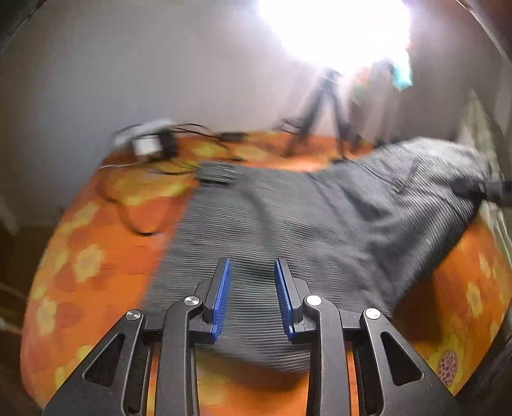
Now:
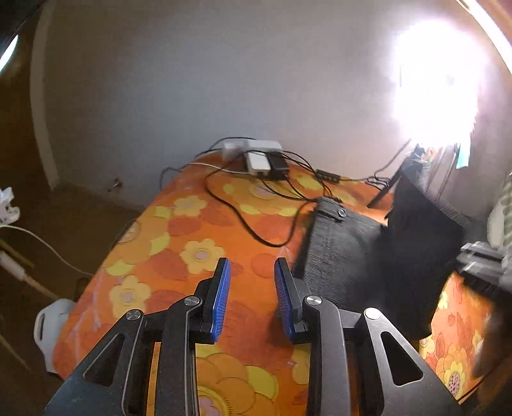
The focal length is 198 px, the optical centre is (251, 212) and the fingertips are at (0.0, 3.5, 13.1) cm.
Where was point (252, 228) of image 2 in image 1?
[129, 221]
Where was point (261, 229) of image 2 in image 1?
[138, 219]
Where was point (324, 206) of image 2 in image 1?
[203, 172]
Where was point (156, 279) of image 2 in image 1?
[58, 294]
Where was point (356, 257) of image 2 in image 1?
[249, 226]
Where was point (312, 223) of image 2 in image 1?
[188, 197]
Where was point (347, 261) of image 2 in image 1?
[235, 234]
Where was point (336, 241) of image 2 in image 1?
[221, 211]
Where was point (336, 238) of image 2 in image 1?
[221, 207]
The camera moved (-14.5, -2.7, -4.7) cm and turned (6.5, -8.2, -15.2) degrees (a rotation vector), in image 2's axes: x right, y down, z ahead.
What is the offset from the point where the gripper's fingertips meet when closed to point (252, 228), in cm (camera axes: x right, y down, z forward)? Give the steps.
Same point in image 1: (129, 221)
Lens distortion: too large to triangulate
Depth: about 32.8 cm
Right of the camera = (x - centre x) * depth / focal length = (252 - 251) * 32.8 / 198 = 0.2 cm
Down from the camera = (y - centre y) * depth / focal length = (228 - 212) * 32.8 / 198 = 2.7 cm
From the fingertips = (right, down, depth) - fingertips = (0.2, 2.7, 32.8) - (0.0, 3.5, 13.1) = (0.2, -0.8, 19.7) cm
Between the fingers? no
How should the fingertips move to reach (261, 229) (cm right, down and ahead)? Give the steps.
Same point in image 1: (138, 219)
Lens distortion: too large to triangulate
Depth: about 32.9 cm
Right of the camera = (x - centre x) * depth / focal length = (261 - 251) * 32.9 / 198 = 1.7 cm
Down from the camera = (y - centre y) * depth / focal length = (229 - 212) * 32.9 / 198 = 2.8 cm
From the fingertips = (right, down, depth) - fingertips = (1.7, 2.8, 32.9) - (0.0, 3.5, 13.1) = (1.7, -0.7, 19.8) cm
Between the fingers? no
